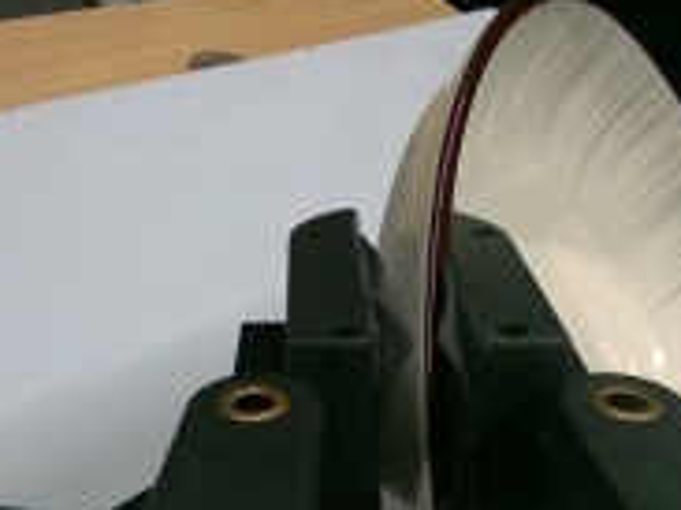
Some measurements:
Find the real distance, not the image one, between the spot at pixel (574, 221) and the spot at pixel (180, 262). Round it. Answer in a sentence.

The Euclidean distance from the spot at pixel (574, 221) to the spot at pixel (180, 262) measures 0.20 m.

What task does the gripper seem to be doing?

Holding a dish by its rim

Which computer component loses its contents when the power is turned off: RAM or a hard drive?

RAM

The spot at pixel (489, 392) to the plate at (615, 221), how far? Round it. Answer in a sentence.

The actual distance between the spot at pixel (489, 392) and the plate at (615, 221) is close to 0.13 m.

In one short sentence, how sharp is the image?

The image is rather soft and low in resolution.

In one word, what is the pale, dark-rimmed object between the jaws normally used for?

Eating

